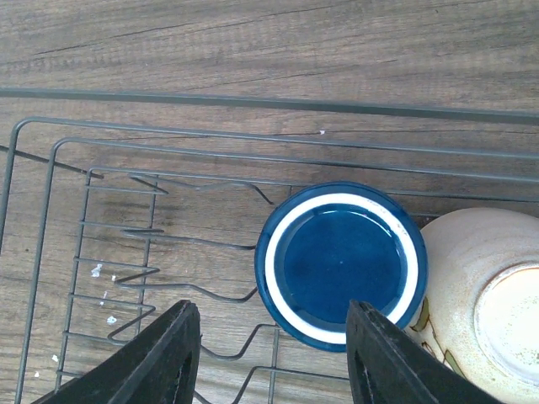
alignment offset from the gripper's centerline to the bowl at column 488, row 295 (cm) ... right 11; down 4
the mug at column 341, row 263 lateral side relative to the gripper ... right
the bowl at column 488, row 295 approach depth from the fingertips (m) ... 0.06
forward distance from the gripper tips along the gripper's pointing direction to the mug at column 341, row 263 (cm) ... 6
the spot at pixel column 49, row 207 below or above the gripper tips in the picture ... above
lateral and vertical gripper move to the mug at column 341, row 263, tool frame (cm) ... right 3; down 2
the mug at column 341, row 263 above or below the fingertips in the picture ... above
